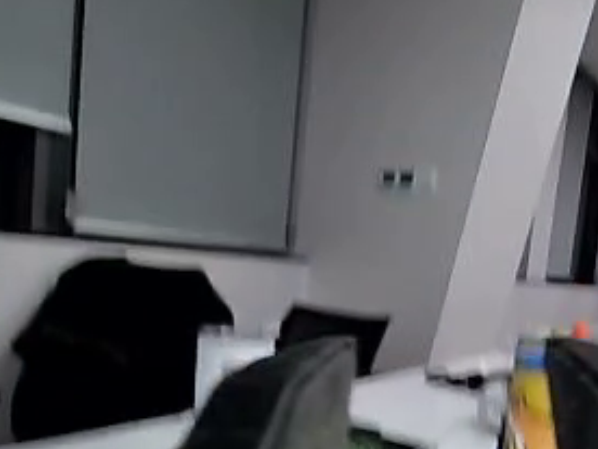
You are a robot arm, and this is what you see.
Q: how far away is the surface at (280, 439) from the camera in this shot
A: 2.7 in
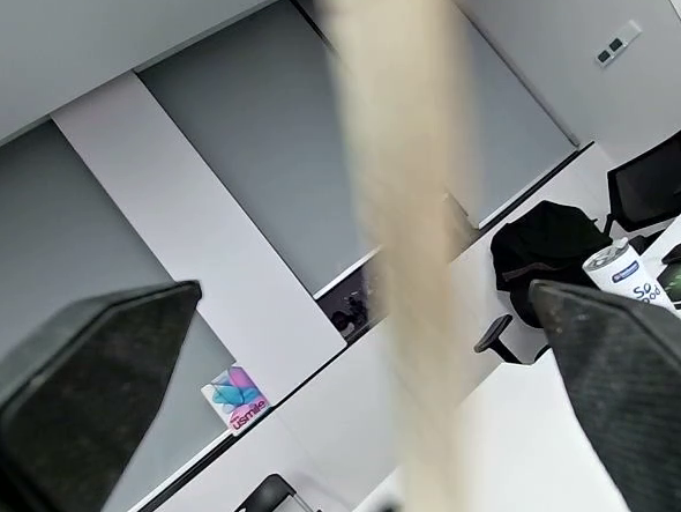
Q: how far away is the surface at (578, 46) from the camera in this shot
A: 78.4 in
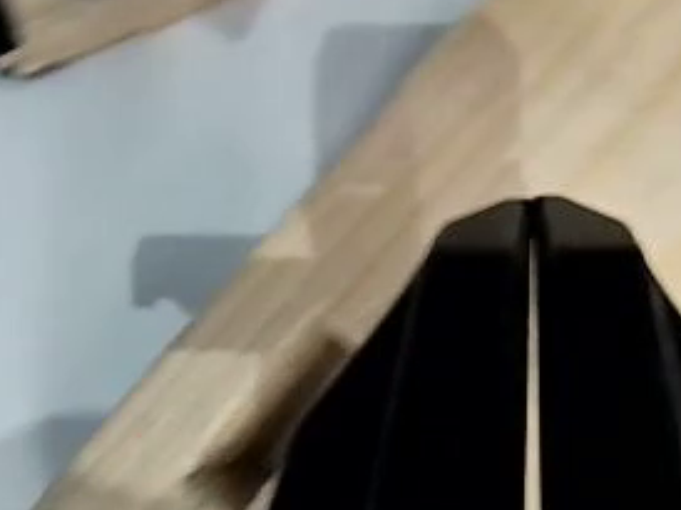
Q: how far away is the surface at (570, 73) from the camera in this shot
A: 5.5 in
